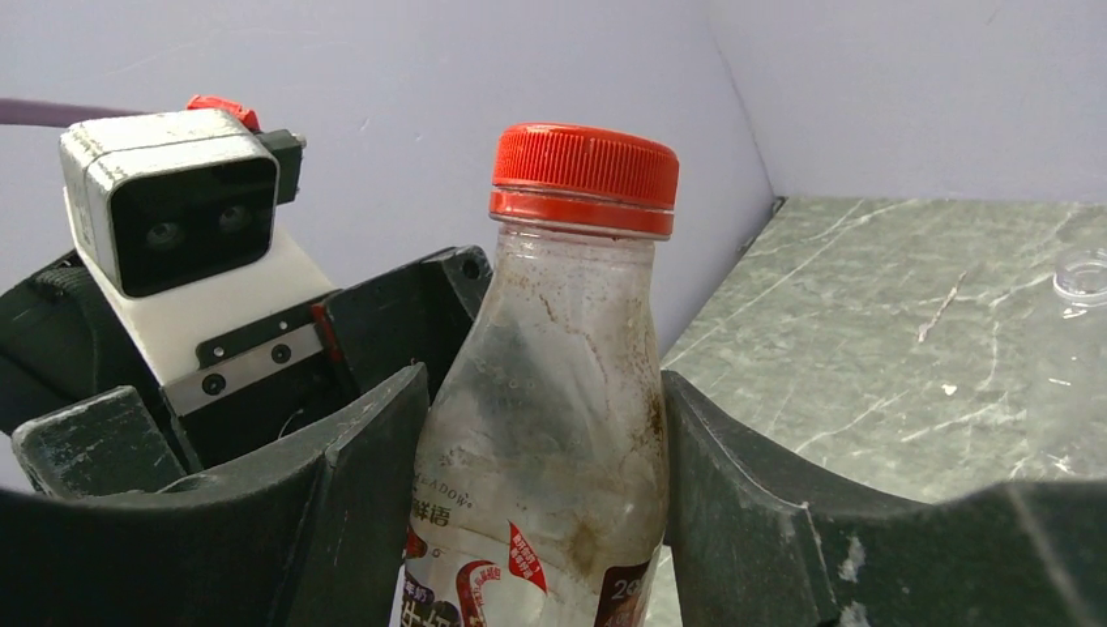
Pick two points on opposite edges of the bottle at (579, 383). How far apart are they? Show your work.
True size ≈ 4.6 cm
Endpoints: (449, 372), (662, 391)
Apparent size = sqrt((662 - 449)^2 + (391 - 372)^2) = 214 px
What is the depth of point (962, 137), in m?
0.64
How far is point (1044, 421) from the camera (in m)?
0.47
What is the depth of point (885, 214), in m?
0.73
